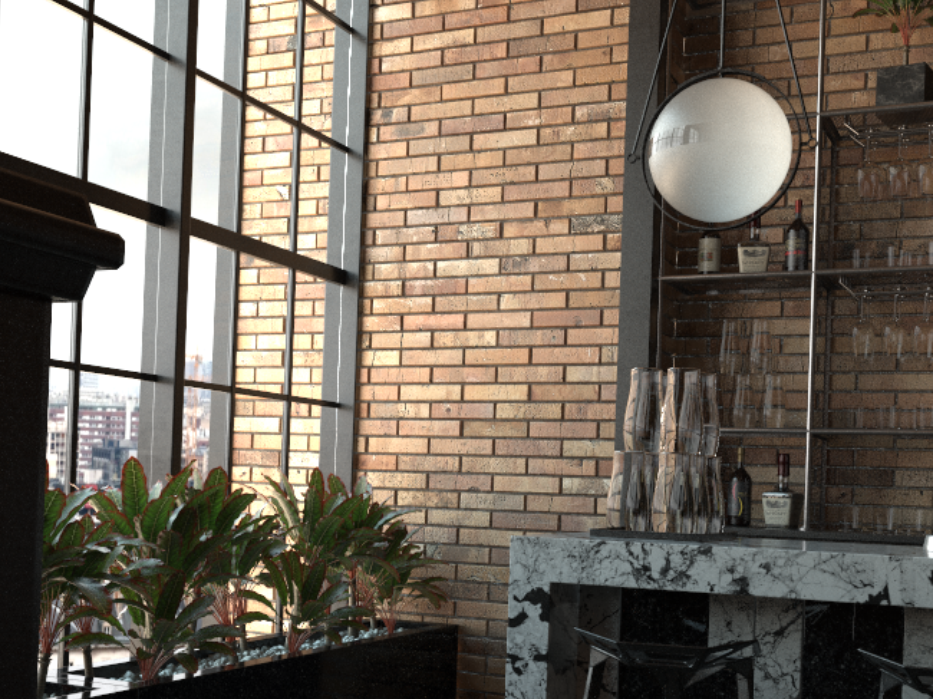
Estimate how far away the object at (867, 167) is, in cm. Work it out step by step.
Edges: (869, 129), (869, 199)
Actual size ≈ 25.0 cm
Size in pixels = 199 - 129 = 70 px
Focal length ≈ 1270 px
Depth = focal length * actual size / size in pixels = 1270 * 25.0 / 70 = 453.6 cm
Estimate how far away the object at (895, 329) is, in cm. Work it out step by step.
Edges: (898, 285), (897, 363)
Actual size ≈ 27.5 cm
Size in pixels = sqrt((898 - 897)^2 + (363 - 285)^2) = 78 px
Depth = focal length * actual size / size in pixels = 1270 * 27.5 / 78 = 447.8 cm
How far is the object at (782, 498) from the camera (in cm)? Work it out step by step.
Edges: (784, 452), (779, 528)
Actual size ≈ 28.2 cm
Size in pixels = sqrt((784 - 779)^2 + (528 - 452)^2) = 76 px
Depth = focal length * actual size / size in pixels = 1270 * 28.2 / 76 = 471.2 cm
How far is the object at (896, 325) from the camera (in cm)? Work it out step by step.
Edges: (898, 290), (896, 366)
Actual size ≈ 27.9 cm
Size in pixels = sqrt((898 - 896)^2 + (366 - 290)^2) = 76 px
Depth = focal length * actual size / size in pixels = 1270 * 27.9 / 76 = 466.2 cm
